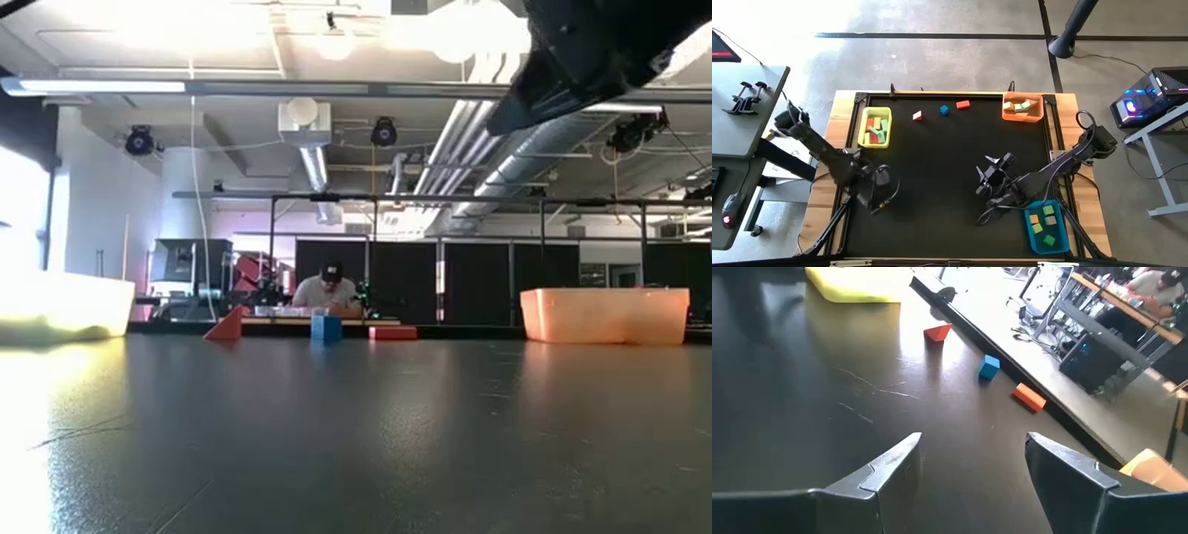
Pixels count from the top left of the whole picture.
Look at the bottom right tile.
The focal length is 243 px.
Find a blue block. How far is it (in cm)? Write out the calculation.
Position in the image: (989, 367)
Edges: (985, 379), (993, 358)
Apparent span = √((993 - 985)² + (379 - 358)²) = 22 px
True span ≈ 4.4 cm
Distance from the camera = focal length × true span / apparent span = 243 × 4.4 / 22 = 48.6 cm
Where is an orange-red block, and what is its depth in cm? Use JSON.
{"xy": [1029, 396], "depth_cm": 45.5}
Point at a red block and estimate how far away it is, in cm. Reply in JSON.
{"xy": [936, 332], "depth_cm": 47.4}
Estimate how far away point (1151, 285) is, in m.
2.338
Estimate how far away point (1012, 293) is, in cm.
348.6
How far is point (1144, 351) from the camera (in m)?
2.594
